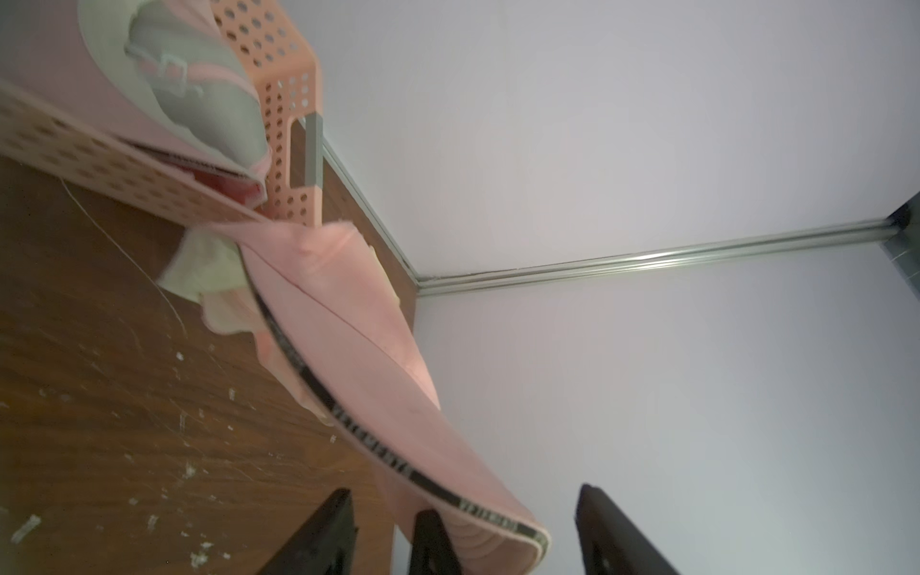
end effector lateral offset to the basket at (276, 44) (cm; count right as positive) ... -18.5
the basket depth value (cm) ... 32.4
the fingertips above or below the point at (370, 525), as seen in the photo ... above
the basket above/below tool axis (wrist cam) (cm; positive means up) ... 16.6
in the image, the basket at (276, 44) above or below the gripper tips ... above
